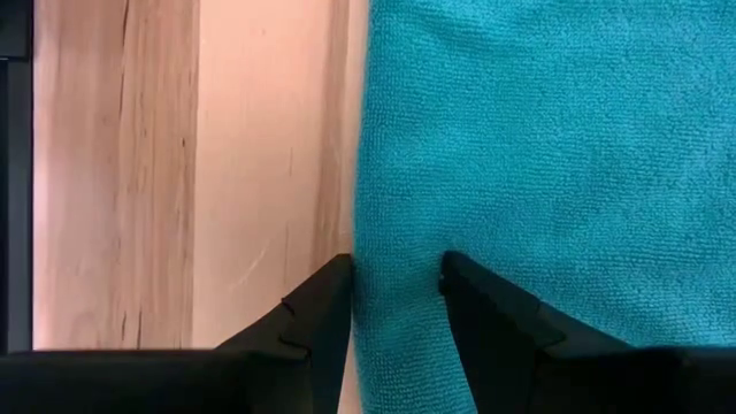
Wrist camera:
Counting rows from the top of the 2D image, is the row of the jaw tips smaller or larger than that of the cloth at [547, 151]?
larger
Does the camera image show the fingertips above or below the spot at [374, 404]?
above
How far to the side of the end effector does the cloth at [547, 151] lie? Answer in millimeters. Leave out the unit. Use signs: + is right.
40
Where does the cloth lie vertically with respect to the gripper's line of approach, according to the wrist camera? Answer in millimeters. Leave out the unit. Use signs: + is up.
34
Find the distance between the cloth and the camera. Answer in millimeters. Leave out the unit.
103
